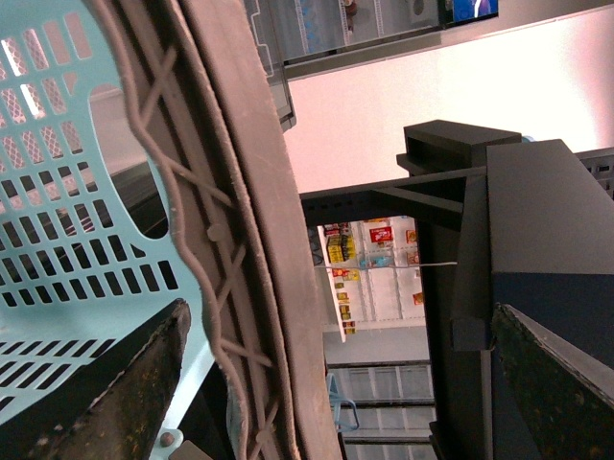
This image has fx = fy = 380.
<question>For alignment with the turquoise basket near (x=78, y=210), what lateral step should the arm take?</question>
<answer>About 6.8 inches left.</answer>
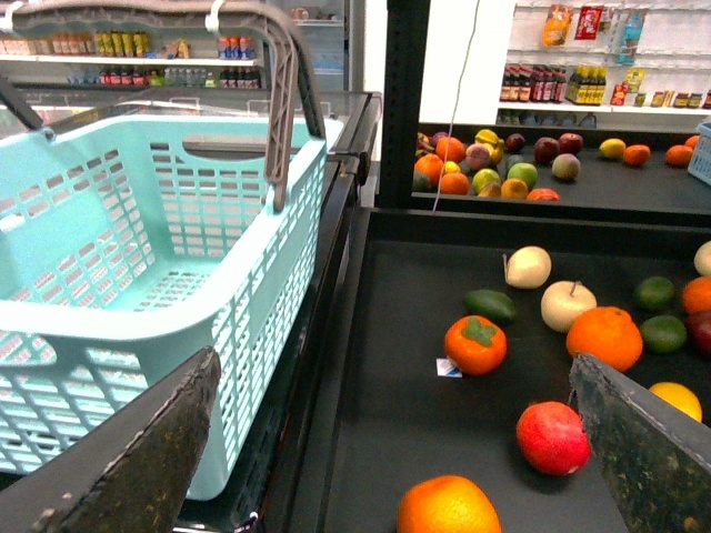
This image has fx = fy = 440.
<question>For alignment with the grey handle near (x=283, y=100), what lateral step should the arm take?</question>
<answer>About 1.9 inches left.</answer>
